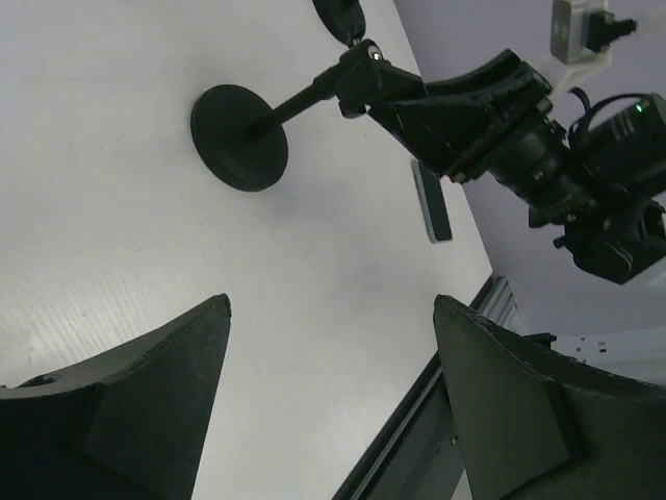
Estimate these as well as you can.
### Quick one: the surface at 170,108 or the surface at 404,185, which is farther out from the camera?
surface at 404,185

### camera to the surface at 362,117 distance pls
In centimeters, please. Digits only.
61.0

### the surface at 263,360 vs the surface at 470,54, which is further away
surface at 470,54

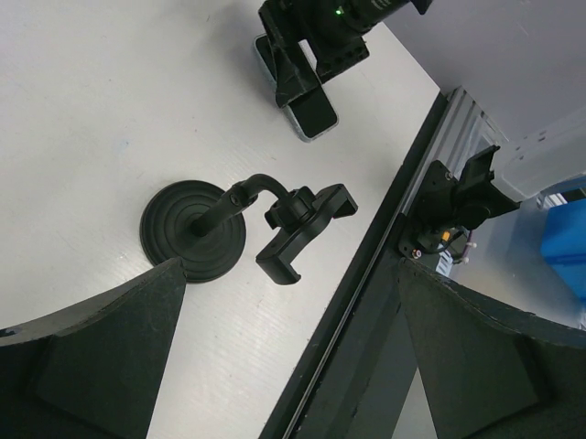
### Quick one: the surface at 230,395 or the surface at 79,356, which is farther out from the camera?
surface at 230,395

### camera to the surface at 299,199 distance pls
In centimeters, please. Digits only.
22.3

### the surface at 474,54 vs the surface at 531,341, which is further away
surface at 474,54

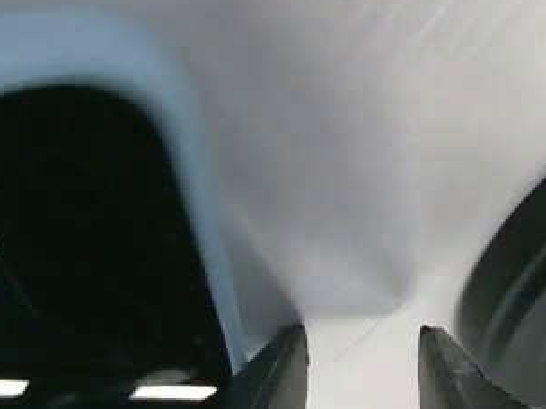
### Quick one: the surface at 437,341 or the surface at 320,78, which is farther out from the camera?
surface at 437,341

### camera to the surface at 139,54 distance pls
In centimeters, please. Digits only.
9.0

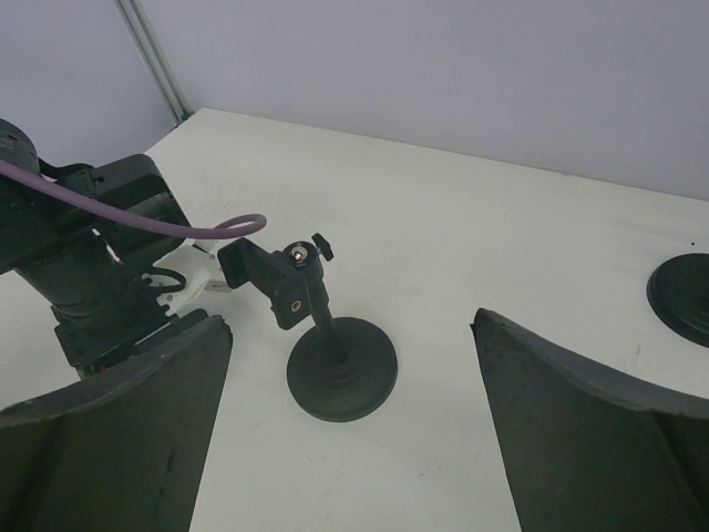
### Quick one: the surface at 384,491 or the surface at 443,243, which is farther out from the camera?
surface at 443,243

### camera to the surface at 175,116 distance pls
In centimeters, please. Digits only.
90.3

